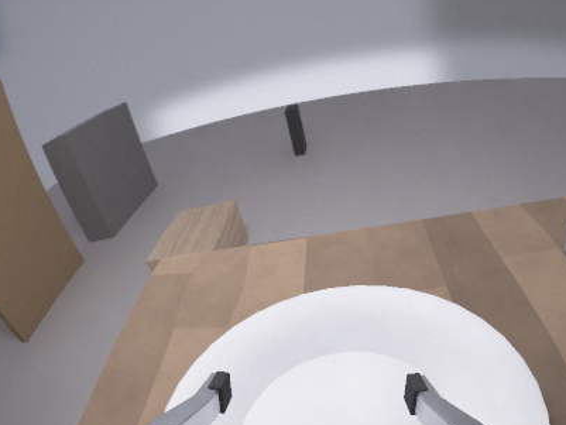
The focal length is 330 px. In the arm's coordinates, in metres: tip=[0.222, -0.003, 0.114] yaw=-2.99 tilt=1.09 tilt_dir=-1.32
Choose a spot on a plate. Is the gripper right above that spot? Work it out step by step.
Plate: pixel (352, 403)
Where the gripper would land if lowered straight down: (330, 420)
Gap right in the picture ≈ 0.013 m
Gap up in the picture ≈ 0.010 m
Picture right, in the arm's axes = (cos(yaw), sin(yaw)) = (cos(-2.99), sin(-2.99)) = (-0.989, -0.151)
Picture up, in the arm's axes = (-sin(yaw), cos(yaw)) = (0.151, -0.989)
Move = gap right × picture right + gap up × picture up = 0.013 × (-0.989, -0.151) + 0.010 × (0.151, -0.989) = (-0.011, -0.012) m
Target = tip + move = (0.222, -0.003) + (-0.011, -0.012) = (0.211, -0.015) m
Length of the move = √((-0.011)² + (-0.012)²) = 0.016 m
Lined up (within 0.02 m)? 0.016 < 0.02, so yes
